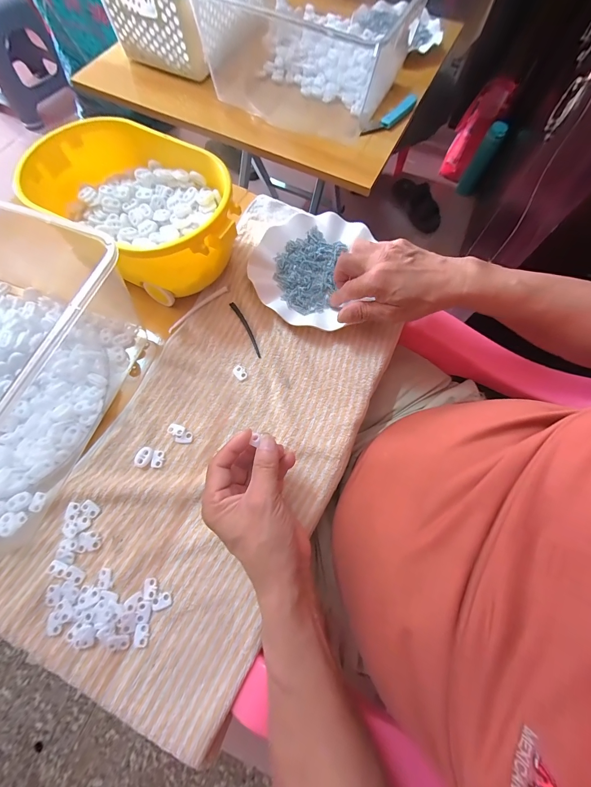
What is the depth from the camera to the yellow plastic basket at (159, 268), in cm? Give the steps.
Opposite edges: (17, 164), (232, 247)
Physical size across the view ≈ 29.0 cm
Size in the image = sqrt((232 - 17)^2 + (247 - 164)^2) = 230 px
Focal length ≈ 310 px
Distance from the camera = focal length * physical size / size in the image = 310 * 29.0 / 230 = 39.1 cm
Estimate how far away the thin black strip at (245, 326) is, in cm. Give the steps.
Opposite edges: (231, 302), (261, 357)
Physical size across the view ≈ 8.1 cm
Size in the image = sqrt((261 - 231)^2 + (357 - 302)^2) = 63 px
Distance from the camera = focal length * physical size / size in the image = 310 * 8.1 / 63 = 39.9 cm
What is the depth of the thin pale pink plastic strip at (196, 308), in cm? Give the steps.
Opposite edges: (168, 331), (226, 286)
Physical size across the view ≈ 9.6 cm
Size in the image = sqrt((226 - 168)^2 + (331 - 286)^2) = 73 px
Distance from the camera = focal length * physical size / size in the image = 310 * 9.6 / 73 = 40.8 cm
